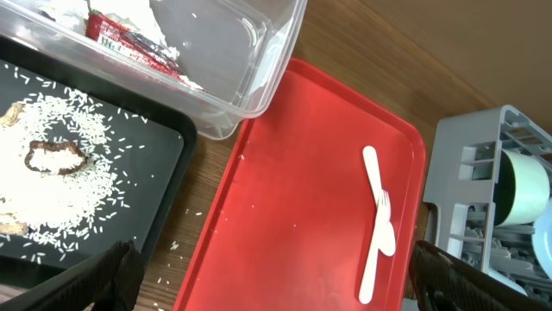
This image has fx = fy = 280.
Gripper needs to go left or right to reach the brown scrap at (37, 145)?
Left.

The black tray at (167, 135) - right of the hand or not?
No.

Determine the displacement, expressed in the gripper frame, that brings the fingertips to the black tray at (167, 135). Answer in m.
Left by 0.123 m, down by 0.045 m, forward by 0.223 m.

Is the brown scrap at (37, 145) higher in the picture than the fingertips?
Yes.

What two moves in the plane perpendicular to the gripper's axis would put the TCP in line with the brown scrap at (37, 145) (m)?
Left by 0.213 m, down by 0.028 m.

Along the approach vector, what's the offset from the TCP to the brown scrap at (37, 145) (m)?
0.154 m.

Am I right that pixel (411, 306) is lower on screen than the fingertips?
Yes.

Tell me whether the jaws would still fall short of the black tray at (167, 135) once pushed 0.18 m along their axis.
Yes.

